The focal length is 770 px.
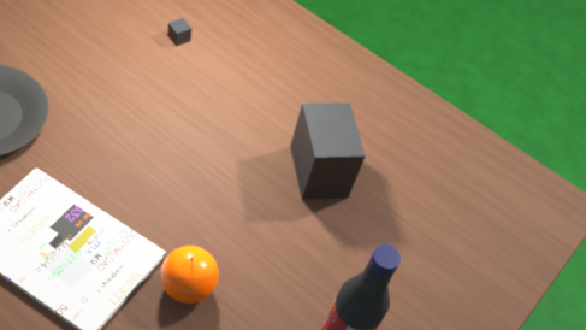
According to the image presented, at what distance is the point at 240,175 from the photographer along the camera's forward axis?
3.750 feet

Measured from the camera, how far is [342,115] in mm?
1118

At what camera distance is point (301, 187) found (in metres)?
1.134

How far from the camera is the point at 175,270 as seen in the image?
95.0 cm

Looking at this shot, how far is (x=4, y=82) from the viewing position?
1160 millimetres

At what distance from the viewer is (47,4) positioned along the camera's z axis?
1.298 metres

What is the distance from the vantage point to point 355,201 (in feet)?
3.777
